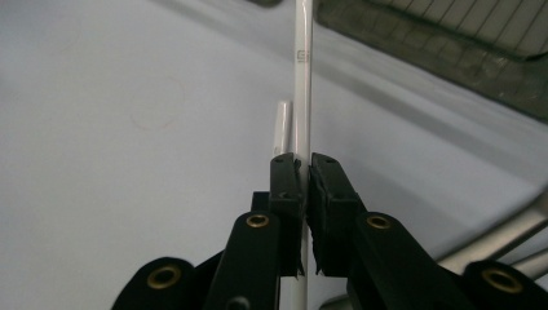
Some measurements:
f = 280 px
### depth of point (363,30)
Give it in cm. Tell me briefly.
In this image, the depth of point (363,30) is roughly 15.9 centimeters.

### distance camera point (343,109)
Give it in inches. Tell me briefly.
Seen from the camera, point (343,109) lies at a depth of 6.2 inches.

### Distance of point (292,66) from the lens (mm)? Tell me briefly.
Point (292,66) sits 171 millimeters from the camera.

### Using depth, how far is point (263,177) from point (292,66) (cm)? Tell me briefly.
A straight line from point (263,177) to point (292,66) would be 7.1 centimeters long.

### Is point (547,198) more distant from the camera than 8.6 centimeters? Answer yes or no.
Yes.

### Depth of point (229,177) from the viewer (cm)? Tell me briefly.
The estimated depth of point (229,177) from the camera is 15.7 centimeters.

